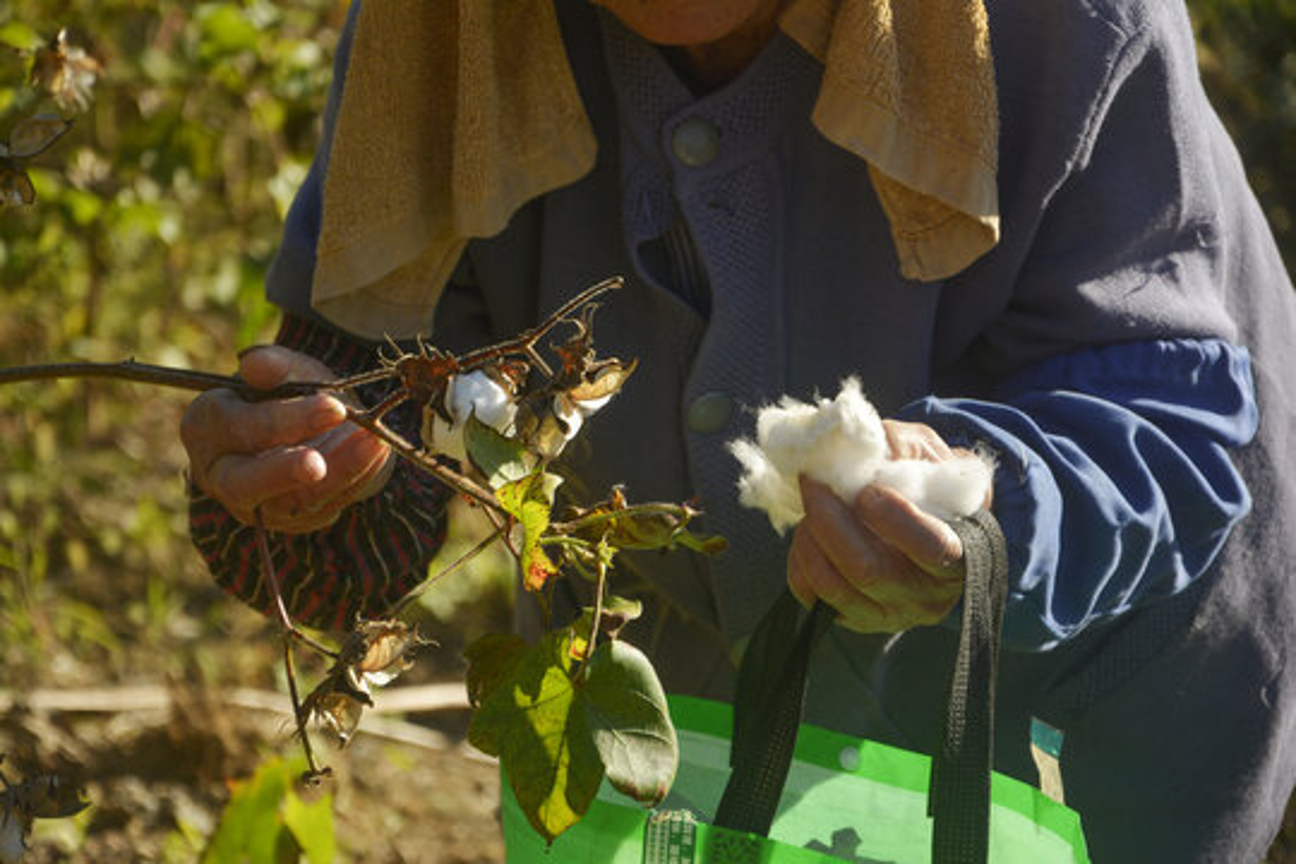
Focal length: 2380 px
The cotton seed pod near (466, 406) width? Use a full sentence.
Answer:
The cotton seed pod near (466, 406) is roughly 4.5 centimetres across.
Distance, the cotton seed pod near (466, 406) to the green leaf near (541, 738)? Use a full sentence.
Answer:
The straight-line distance between the cotton seed pod near (466, 406) and the green leaf near (541, 738) is 15.4 centimetres.
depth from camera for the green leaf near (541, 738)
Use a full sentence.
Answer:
The picture puts the green leaf near (541, 738) at a depth of 105.4 centimetres.
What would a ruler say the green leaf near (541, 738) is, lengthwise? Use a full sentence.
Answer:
Lengthwise, the green leaf near (541, 738) comes in at around 8.3 centimetres.
